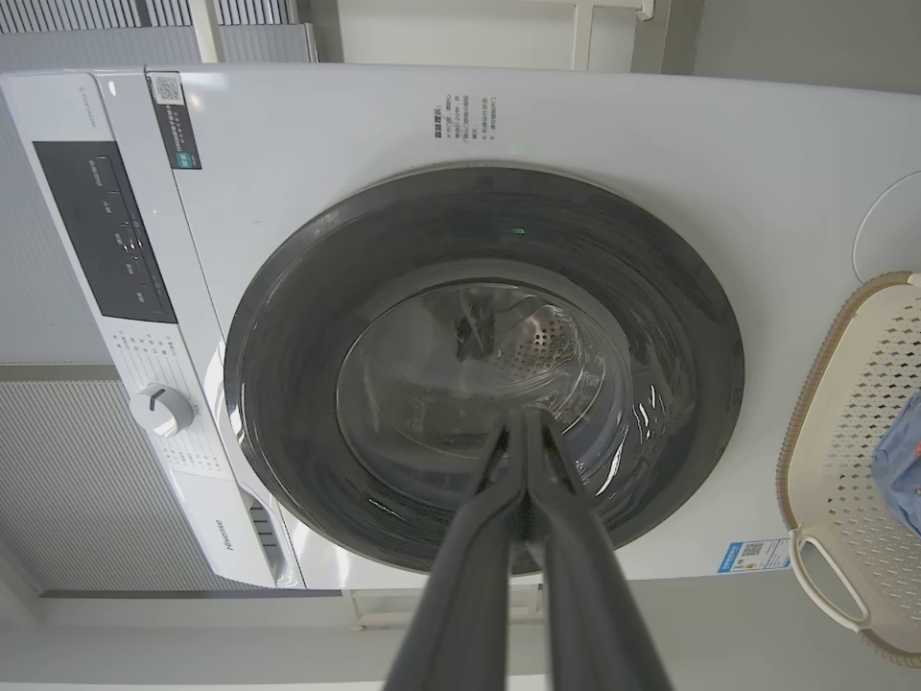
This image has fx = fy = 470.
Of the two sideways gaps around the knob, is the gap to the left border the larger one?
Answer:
No.
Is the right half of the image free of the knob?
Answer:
Yes.
